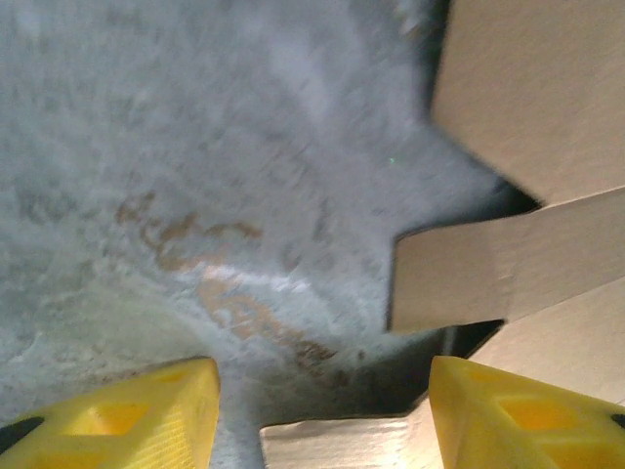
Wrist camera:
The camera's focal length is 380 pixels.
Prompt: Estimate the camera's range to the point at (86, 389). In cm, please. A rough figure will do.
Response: 8 cm.

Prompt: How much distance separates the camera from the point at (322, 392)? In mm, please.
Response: 117 mm.

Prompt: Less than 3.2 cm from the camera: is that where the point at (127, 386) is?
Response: No.

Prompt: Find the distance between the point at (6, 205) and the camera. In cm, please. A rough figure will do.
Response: 6 cm.

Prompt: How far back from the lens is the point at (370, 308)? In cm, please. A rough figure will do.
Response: 11 cm.

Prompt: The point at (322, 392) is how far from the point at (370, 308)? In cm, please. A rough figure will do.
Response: 3 cm.

